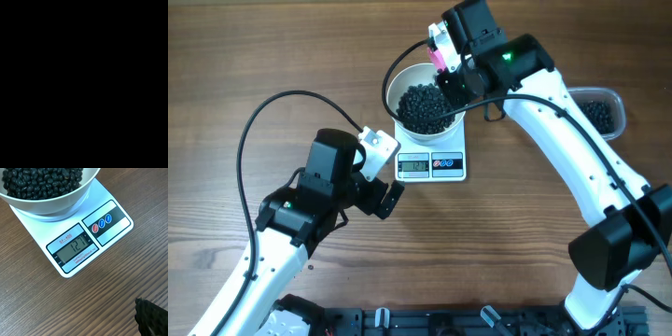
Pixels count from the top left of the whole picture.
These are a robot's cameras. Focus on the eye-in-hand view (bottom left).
Query: If the end effector should aim straight at the scale near (105,220), what in-plane move is needed? Use a full sentence.
Result: For the TCP to aim directly at the scale near (105,220), the required in-plane correction is 6.2cm to the right and 1.0cm up.
Query: At what distance from the camera does the scale near (105,220) appear? Use a full sentence.
Result: The scene depth at the scale near (105,220) is 25.3cm.
